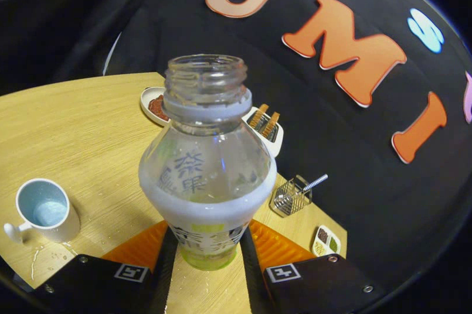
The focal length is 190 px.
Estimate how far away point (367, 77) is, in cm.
40.1
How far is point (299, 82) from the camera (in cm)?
52.4
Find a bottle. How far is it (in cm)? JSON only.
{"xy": [206, 158], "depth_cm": 7.3}
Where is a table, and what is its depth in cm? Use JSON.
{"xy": [76, 122], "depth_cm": 38.9}
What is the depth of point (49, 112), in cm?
36.2
